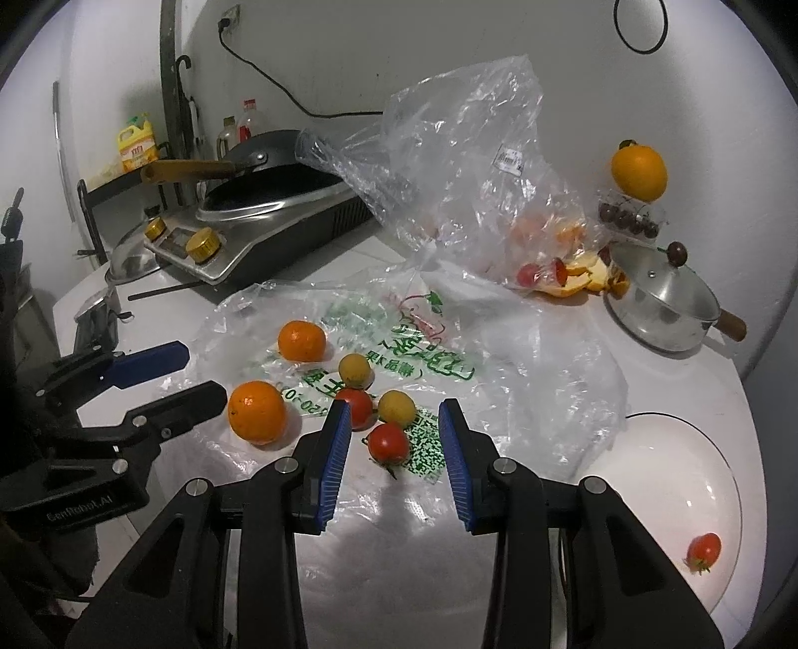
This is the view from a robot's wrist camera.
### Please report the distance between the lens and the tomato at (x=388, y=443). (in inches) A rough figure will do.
7

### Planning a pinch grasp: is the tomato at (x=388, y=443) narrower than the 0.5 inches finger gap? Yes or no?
no

